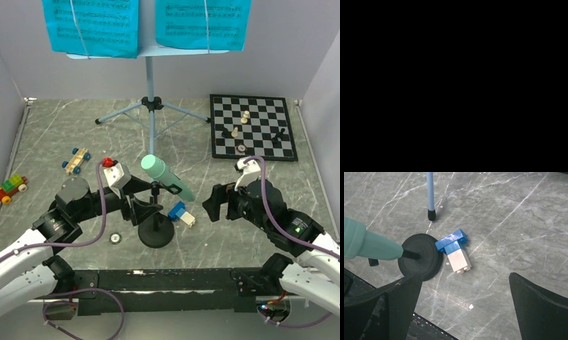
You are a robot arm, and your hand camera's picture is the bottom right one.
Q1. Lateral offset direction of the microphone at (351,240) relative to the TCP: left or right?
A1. Left.

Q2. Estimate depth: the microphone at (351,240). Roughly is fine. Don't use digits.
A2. Eleven centimetres.

